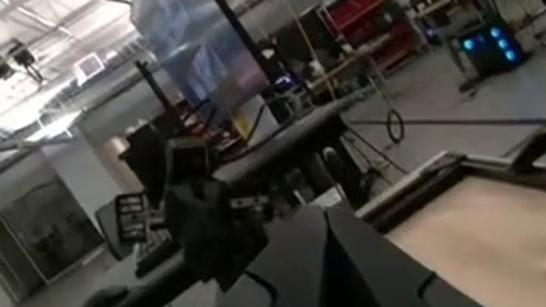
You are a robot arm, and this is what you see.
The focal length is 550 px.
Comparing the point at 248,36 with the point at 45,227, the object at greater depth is the point at 45,227.
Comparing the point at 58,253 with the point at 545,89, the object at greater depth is the point at 58,253.
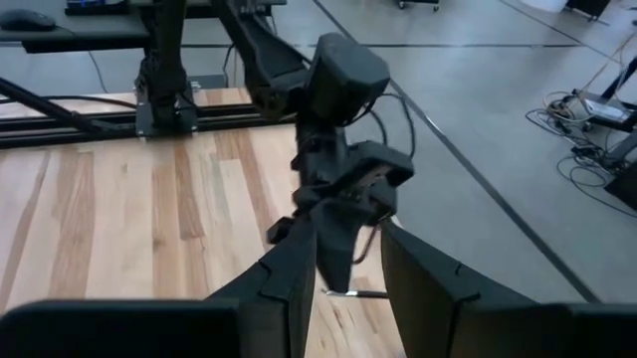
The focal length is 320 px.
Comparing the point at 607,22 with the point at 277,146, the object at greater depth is the point at 607,22.
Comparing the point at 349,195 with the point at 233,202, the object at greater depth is the point at 233,202.
